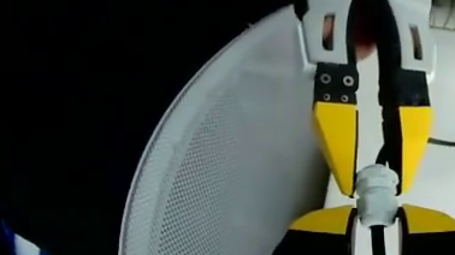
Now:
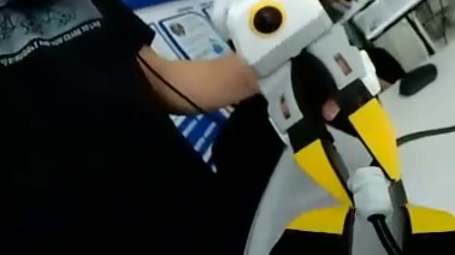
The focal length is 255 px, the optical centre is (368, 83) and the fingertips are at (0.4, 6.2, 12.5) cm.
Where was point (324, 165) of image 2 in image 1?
[347, 140]
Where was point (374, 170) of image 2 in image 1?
[394, 175]
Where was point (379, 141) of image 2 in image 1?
[414, 151]
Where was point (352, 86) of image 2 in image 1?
[415, 74]
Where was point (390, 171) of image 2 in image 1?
[406, 182]
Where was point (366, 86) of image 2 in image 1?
[427, 84]
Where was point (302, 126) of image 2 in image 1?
[340, 74]
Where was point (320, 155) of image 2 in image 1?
[349, 128]
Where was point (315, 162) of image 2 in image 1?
[337, 127]
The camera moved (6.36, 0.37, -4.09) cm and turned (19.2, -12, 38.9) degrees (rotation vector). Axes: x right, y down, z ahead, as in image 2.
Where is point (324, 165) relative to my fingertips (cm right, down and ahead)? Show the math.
Same point in image 1: (347, 140)
Lens distortion: small
With the camera's turn undone = (347, 140) rotated by (-19.2, 12, -38.9) degrees = (477, 218)
Parallax in x = 477 - 324 = 153 px
Pixels from centre = 477 - 368 = 109 px
Depth = (focal length · move right - pixels from centre · move ahead) / parallax = (255 · 6.36 - 109 · (-4.09)) / 153 = (1621.8 - (-445.81)) / 153 = 2067.61 / 153 = 13.5 cm
Right of the camera ≈ -2.4 cm
Down from the camera ≈ 4.5 cm
Offset = (right, down, depth) - fingertips = (-2.4, 4.5, 13.5) - (0.4, 6.2, 12.5) = (-2.8, -1.7, 1.0) cm
Would closing now pinch that exact spot? maybe
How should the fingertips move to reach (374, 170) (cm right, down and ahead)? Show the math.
Same point in image 1: (394, 175)
Lens distortion: small
With the camera's turn undone = (394, 175) rotated by (-19.2, 12, -38.9) degrees = (557, 223)
Parallax in x = 557 - 374 = 183 px
Pixels from centre = 557 - 368 = 189 px
Depth = (focal length · move right - pixels from centre · move ahead) / parallax = (255 · 6.36 - 189 · (-4.09)) / 183 = (1621.8 - (-773.01)) / 183 = 2394.81 / 183 = 13.1 cm
Right of the camera ≈ 0.4 cm
Down from the camera ≈ 4.6 cm
Offset = (right, down, depth) - fingertips = (0.4, 4.6, 13.1) - (0.4, 6.2, 12.5) = (0.0, -1.6, 0.6) cm
Would closing now pinch that exact spot? maybe
